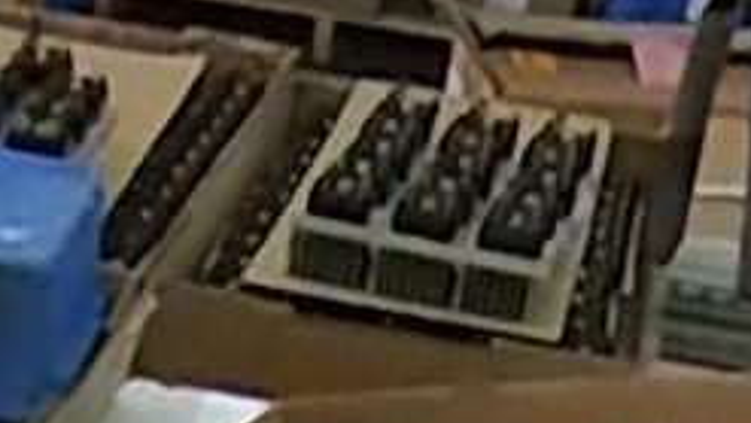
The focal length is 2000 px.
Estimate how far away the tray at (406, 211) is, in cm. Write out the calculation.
Opposite edges: (297, 184), (589, 238)
Real span ≈ 15.4 cm
Span in the image = √((589 − 297)² + (238 − 184)²) = 297 px
Depth = focal length × real span / span in the image = 2000 × 15.4 / 297 = 103.7 cm
